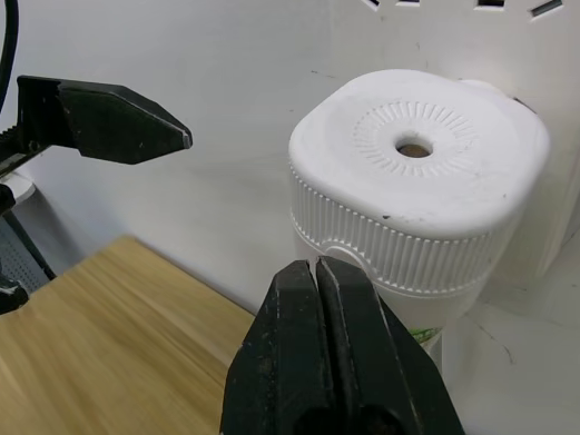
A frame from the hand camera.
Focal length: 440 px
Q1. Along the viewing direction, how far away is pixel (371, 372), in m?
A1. The depth is 0.061 metres.

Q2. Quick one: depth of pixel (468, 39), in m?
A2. Approximately 0.128 metres.

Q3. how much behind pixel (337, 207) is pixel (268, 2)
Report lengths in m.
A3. It's 0.110 metres farther away.

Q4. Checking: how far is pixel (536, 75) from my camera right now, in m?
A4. The camera is 0.121 metres from pixel (536, 75).

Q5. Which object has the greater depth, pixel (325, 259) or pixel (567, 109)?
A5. Pixel (567, 109) is deeper.

